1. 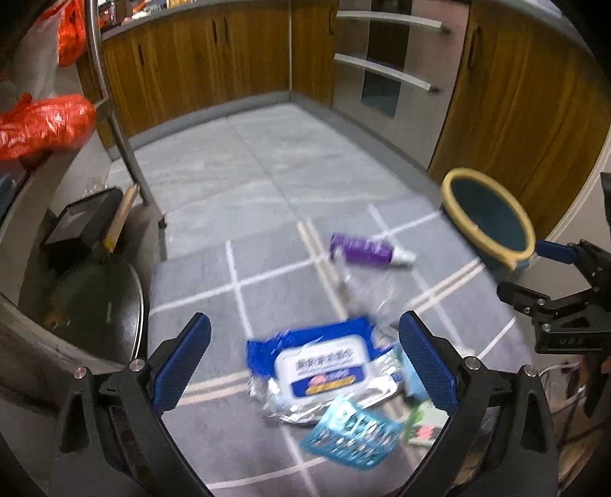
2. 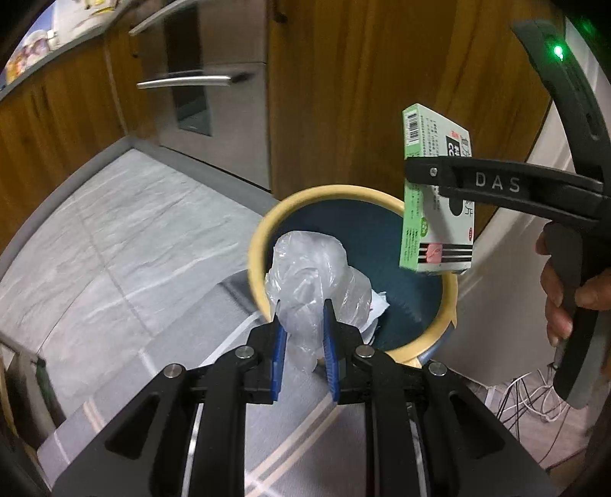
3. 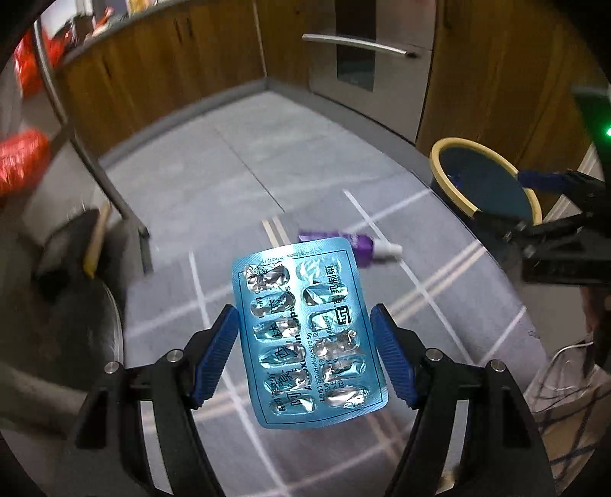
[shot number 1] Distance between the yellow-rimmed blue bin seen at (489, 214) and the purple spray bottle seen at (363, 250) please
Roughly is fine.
18in.
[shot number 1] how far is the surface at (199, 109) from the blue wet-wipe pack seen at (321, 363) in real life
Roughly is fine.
56in.
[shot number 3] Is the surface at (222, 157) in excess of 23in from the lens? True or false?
True.
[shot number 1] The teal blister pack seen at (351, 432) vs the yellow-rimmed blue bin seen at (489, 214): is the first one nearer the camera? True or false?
True.
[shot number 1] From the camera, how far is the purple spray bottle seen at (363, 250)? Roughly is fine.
12in.
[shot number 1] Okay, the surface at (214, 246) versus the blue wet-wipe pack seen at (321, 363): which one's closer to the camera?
The blue wet-wipe pack seen at (321, 363).
